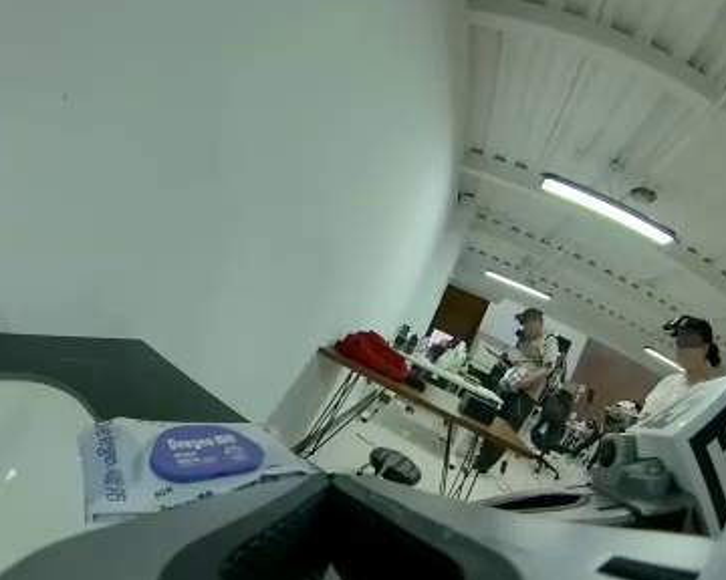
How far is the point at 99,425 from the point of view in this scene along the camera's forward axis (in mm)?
186

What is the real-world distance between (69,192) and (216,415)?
0.355 metres

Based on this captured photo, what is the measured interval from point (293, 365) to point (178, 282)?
0.727 m

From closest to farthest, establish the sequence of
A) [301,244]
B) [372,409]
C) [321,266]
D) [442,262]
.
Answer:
1. [301,244]
2. [321,266]
3. [372,409]
4. [442,262]

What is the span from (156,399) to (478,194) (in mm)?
4265

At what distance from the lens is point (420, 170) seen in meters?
1.808

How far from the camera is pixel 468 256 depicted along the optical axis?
4.745m

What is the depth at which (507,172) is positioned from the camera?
3066 mm

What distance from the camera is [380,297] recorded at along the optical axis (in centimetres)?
198.7

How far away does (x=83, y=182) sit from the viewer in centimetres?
29.3

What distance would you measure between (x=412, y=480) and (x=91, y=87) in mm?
1977

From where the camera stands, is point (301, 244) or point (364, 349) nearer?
point (301, 244)

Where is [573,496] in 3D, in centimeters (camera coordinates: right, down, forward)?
(13.2, 11.9, 14.3)

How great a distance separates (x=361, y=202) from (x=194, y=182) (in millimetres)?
804

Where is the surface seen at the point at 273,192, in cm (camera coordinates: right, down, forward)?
(-20.6, -23.4, 68.8)

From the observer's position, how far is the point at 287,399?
48.48 inches

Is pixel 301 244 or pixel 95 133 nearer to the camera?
pixel 95 133

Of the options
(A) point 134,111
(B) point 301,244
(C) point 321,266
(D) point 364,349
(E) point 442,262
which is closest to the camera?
(A) point 134,111

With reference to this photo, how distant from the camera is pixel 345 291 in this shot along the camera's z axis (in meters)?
1.388

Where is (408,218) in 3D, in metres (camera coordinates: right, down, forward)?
(0.291, -0.458, 1.952)

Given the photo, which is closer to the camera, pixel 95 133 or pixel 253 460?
pixel 253 460

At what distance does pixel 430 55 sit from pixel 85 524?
72.19 inches

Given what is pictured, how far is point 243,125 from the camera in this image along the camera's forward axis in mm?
525
